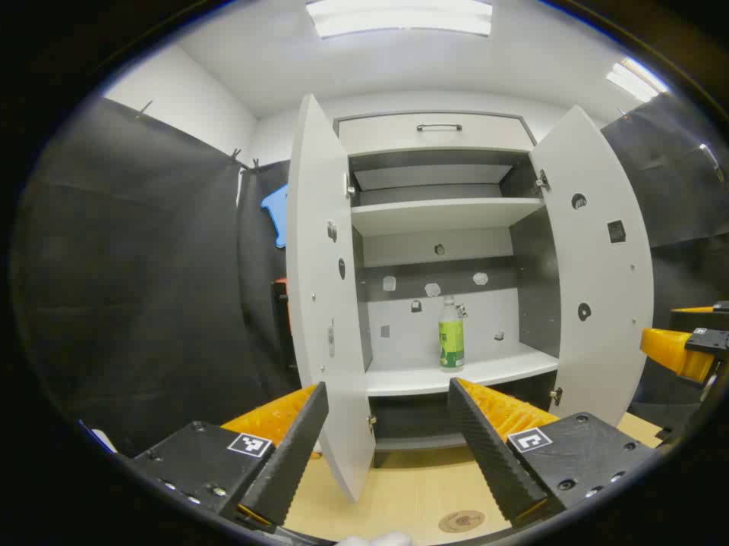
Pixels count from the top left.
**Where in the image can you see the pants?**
I can't see the pants here.

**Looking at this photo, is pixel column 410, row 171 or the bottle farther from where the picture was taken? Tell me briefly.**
That's pixel column 410, row 171.

